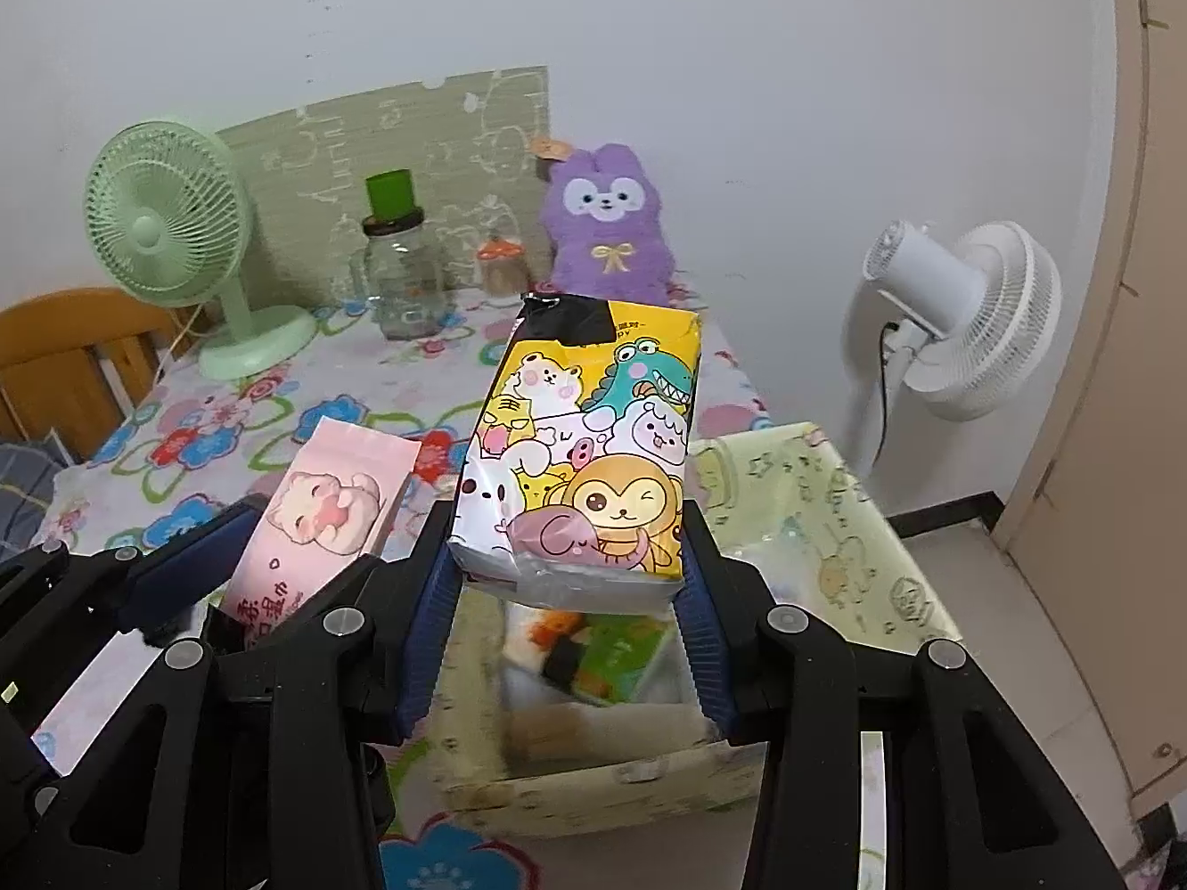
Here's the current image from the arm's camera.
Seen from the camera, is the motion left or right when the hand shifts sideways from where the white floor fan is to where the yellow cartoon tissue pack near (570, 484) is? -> left
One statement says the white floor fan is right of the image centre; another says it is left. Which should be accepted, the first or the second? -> the first
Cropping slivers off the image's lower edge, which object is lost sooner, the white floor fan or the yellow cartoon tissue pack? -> the yellow cartoon tissue pack
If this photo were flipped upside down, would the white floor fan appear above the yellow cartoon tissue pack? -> no
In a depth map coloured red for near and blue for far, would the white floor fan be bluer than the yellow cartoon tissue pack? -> yes
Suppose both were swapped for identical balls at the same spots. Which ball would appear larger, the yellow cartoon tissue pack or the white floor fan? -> the yellow cartoon tissue pack
